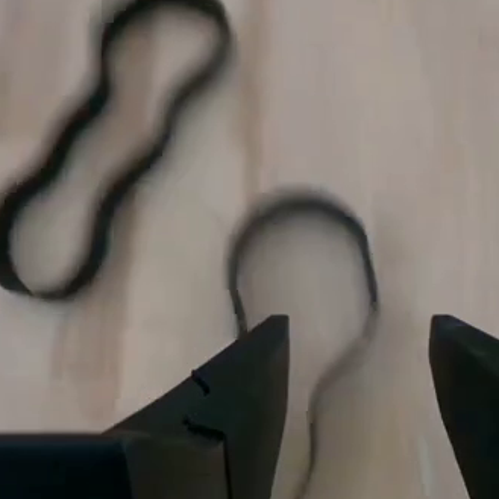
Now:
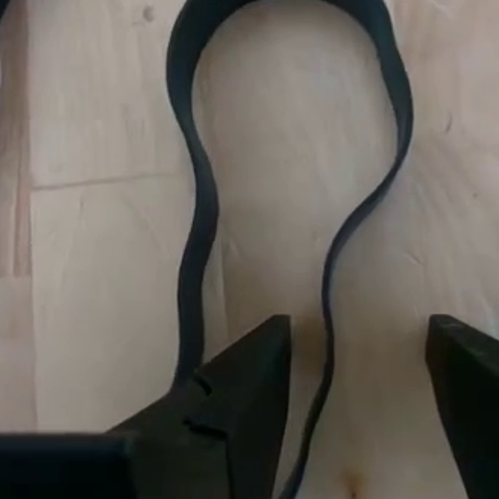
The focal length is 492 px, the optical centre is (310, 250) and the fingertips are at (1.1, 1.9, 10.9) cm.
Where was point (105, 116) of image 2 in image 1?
[180, 281]
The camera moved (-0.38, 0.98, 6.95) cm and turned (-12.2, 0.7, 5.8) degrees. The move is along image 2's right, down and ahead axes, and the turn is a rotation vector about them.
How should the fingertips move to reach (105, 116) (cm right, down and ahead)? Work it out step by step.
Same point in image 1: (180, 281)
Lens distortion: small
Without the rotation = (180, 281) rotated by (12.2, -0.7, -5.8) degrees = (171, 189)
Shift in y = 189 - 116 = 73 px
Pixels from centre = 189 - 250 = -61 px
Depth = (focal length * move down - pixels from centre * move ahead) / shift = (492 * 0.98 - (-61) * 6.95) / 73 = (482.16 - (-423.95)) / 73 = 906.11 / 73 = 12.4 cm
Right of the camera = (x - centre x) * depth / focal length = (105 - 310) * 12.4 / 492 = -5.2 cm
Down from the camera = (y - centre y) * depth / focal length = (116 - 250) * 12.4 / 492 = -3.4 cm
Offset = (right, down, depth) - fingertips = (-5.2, -3.4, 12.4) - (1.1, 1.9, 10.9) = (-6.3, -5.3, 1.5) cm
Is that point where the fingertips would close? no
